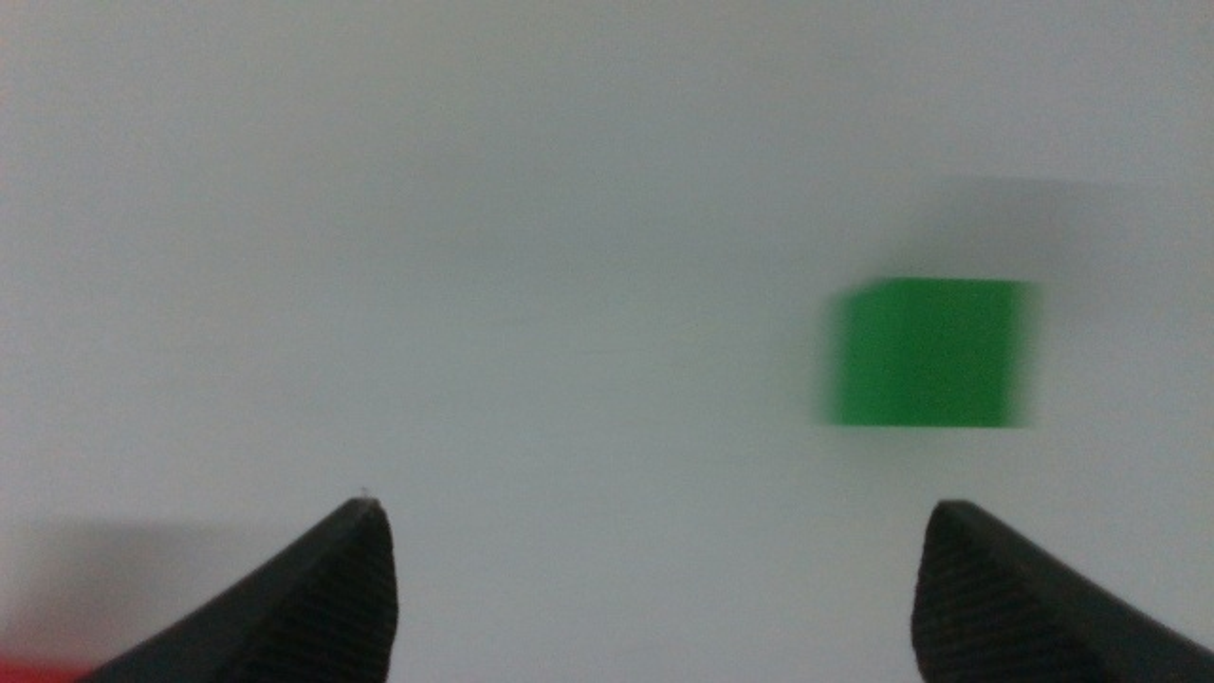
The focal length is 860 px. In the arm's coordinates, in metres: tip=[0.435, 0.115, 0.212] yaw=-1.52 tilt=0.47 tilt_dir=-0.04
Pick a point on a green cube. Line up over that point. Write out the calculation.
Green cube: at (934, 355)
Where the gripper would land: (599, 484)
Error right in the image ≈ 0.108 m
Error up in the image ≈ 0.046 m
Image right, in the arm's axes = (cos(yaw), sin(yaw)) = (cos(-1.52), sin(-1.52)) = (0.051, -0.999)
Image up, in the arm's axes = (-sin(yaw), cos(yaw)) = (0.999, 0.051)
Move = error right * image right + error up * image up = 0.108 * (0.051, -0.999) + 0.046 * (0.999, 0.051) = (0.051, -0.106) m
Goal = tip + move = (0.435, 0.115) + (0.051, -0.106) = (0.486, 0.009) m
Distance to move = sqrt(0.051^2 + (-0.106)^2) = 0.118 m
Lined up already (within 0.02 m)? 0.118 >= 0.02, so no
